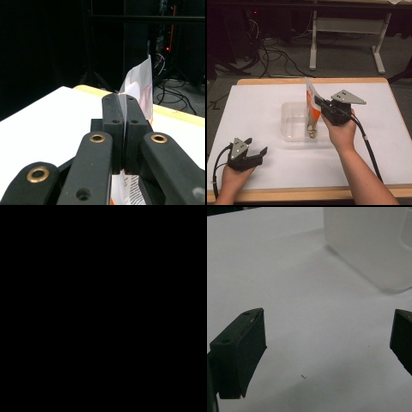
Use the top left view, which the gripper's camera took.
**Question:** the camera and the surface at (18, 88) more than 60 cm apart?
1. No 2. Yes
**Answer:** 2

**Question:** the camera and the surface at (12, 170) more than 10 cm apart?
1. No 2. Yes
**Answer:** 2

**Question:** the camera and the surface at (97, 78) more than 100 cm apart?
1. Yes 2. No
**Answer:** 1

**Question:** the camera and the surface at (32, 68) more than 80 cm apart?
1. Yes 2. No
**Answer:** 1

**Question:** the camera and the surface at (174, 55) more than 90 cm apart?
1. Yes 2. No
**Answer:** 1

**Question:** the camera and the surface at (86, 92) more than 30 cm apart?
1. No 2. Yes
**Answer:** 2

